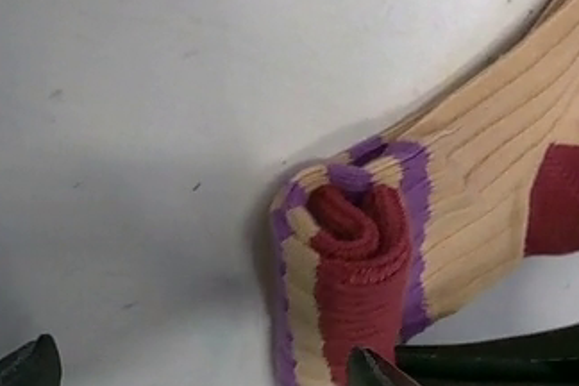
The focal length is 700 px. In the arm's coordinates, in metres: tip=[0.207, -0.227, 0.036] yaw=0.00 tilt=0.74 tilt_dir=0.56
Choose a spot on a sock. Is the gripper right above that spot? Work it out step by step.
Sock: pixel (395, 227)
Spot straight below the gripper: (132, 303)
Offset right in the picture ≈ 0.059 m
Offset up in the picture ≈ 0.014 m
Picture right, in the arm's axes = (cos(yaw), sin(yaw)) = (cos(0.00), sin(0.00)) = (1.000, 0.000)
Picture up, in the arm's axes = (-sin(yaw), cos(yaw)) = (0.000, 1.000)
Move = offset right × picture right + offset up × picture up = 0.059 × (1.000, 0.000) + 0.014 × (0.000, 1.000) = (0.059, 0.014) m
Goal = tip + move = (0.207, -0.227) + (0.059, 0.014) = (0.266, -0.213) m
Distance to move = √(0.059² + 0.014²) = 0.061 m
Lined up (within 0.02 m)? 0.061 ≥ 0.02, so no
